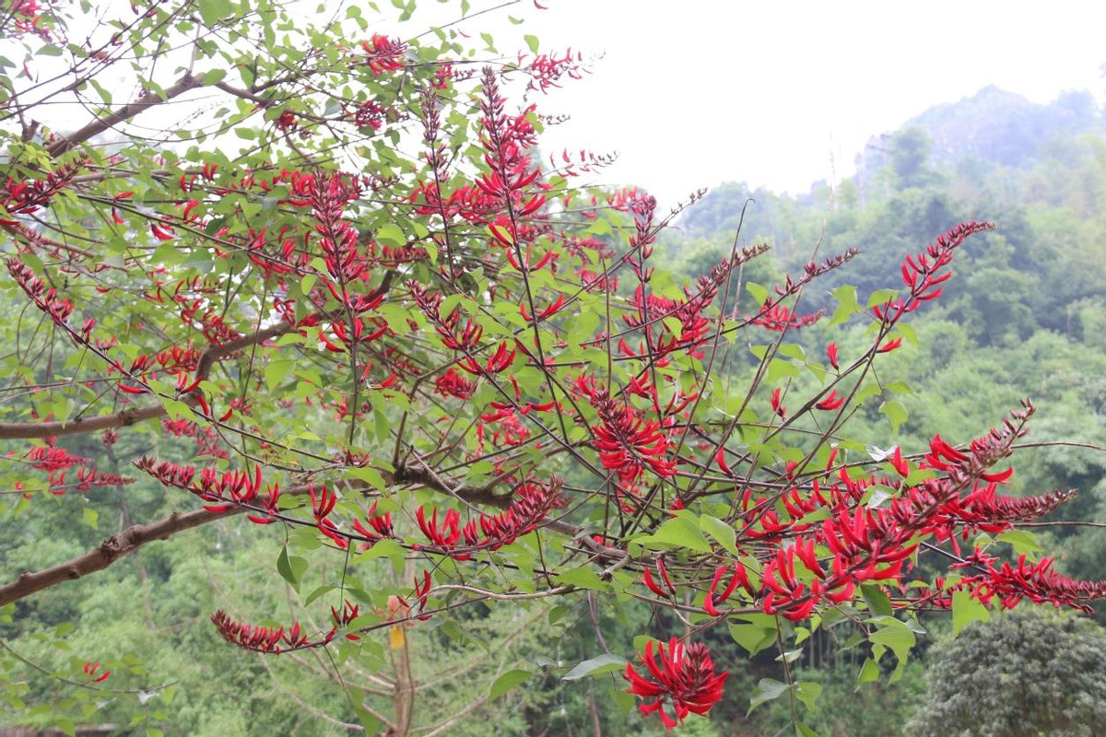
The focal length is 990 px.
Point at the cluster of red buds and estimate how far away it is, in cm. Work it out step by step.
Position in the image: (264, 636)
Edge pixels: (216, 627), (327, 642)
Size in the image = sqrt((327 - 216)**2 + (642 - 627)**2) = 112 px
Actual size ~ 14.7 cm
Depth = focal length * actual size / size in the image = 990 * 14.7 / 112 = 129.9 cm
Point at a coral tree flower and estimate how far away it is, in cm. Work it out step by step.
Position in the image: (676, 681)
Edge pixels: (630, 683), (728, 676)
Size in the image = sqrt((728 - 630)**2 + (683 - 676)**2) = 98 px
Actual size ~ 9.2 cm
Depth = focal length * actual size / size in the image = 990 * 9.2 / 98 = 92.9 cm
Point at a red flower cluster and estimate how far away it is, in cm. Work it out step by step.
Position in the image: (928, 272)
Edge pixels: (883, 321), (974, 220)
Size in the image = sqrt((974 - 883)**2 + (321 - 220)**2) = 136 px
Actual size ~ 16.0 cm
Depth = focal length * actual size / size in the image = 990 * 16.0 / 136 = 116.5 cm
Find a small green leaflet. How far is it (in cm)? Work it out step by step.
Position in the image: (595, 666)
Edge pixels: (560, 676), (625, 660)
Size in the image = sqrt((625 - 560)**2 + (676 - 660)**2) = 67 px
Actual size ~ 6.5 cm
Depth = focal length * actual size / size in the image = 990 * 6.5 / 67 = 96.0 cm
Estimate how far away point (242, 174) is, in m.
1.897
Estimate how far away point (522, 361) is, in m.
1.266
